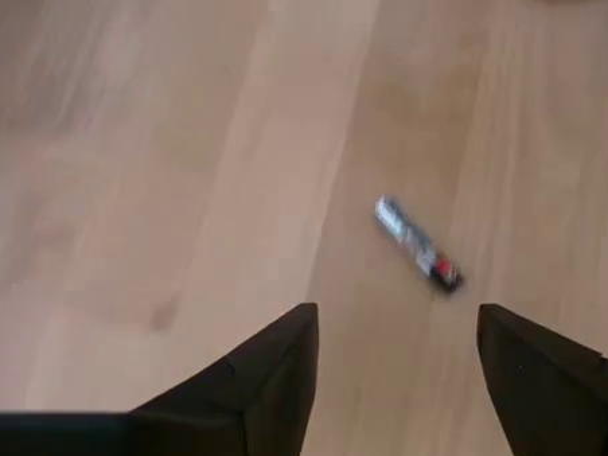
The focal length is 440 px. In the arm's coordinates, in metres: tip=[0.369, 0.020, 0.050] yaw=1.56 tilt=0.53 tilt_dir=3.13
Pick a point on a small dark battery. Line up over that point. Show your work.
Small dark battery: pixel (435, 264)
Where the gripper would land: (396, 324)
Offset right in the picture: about 0.015 m
Offset up in the picture: about 0.022 m
Picture right, in the arm's axes = (cos(yaw), sin(yaw)) = (cos(1.56), sin(1.56)) = (0.011, 1.000)
Picture up, in the arm's axes = (-sin(yaw), cos(yaw)) = (-1.000, 0.011)
Move = offset right * picture right + offset up * picture up = 0.015 * (0.011, 1.000) + 0.022 * (-1.000, 0.011) = (-0.022, 0.015) m
Goal = tip + move = (0.369, 0.020) + (-0.022, 0.015) = (0.347, 0.035) m
Length of the move = sqrt((-0.022)^2 + 0.015^2) = 0.027 m
Lined up already (within 0.02 m)? 0.027 >= 0.02, so no
